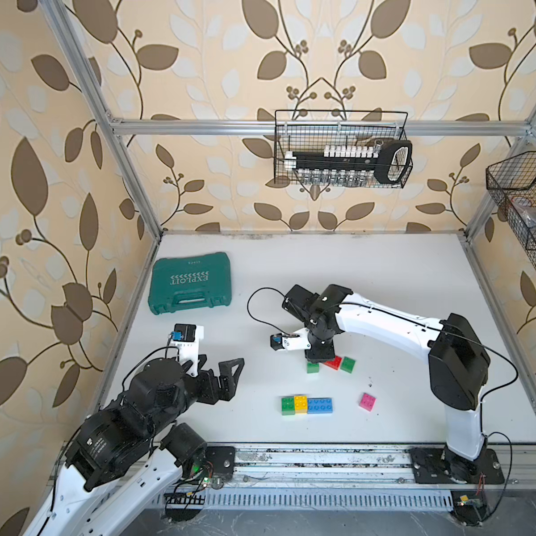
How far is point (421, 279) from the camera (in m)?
1.090
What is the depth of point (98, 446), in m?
0.439
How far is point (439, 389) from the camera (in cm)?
51.6
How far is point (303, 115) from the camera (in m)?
0.923
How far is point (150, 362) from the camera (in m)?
0.489
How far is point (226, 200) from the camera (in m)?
1.148
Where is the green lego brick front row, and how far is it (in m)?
(287, 404), 0.813 m
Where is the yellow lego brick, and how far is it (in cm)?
(301, 401), 81.3 cm
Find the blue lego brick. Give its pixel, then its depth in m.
(314, 405), 0.827 m
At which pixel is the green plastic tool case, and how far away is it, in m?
(204, 281), 1.034 m
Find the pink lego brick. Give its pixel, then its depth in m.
(367, 402), 0.832 m
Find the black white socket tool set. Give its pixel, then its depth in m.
(388, 161), 0.848 m
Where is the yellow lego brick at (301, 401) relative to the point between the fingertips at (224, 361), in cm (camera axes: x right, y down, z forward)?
16.3, 13.8, 12.8
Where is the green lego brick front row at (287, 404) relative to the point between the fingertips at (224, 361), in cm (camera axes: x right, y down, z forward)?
13.0, 14.3, 12.9
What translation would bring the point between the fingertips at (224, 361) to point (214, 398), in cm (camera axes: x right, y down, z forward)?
0.4, 3.5, -10.6
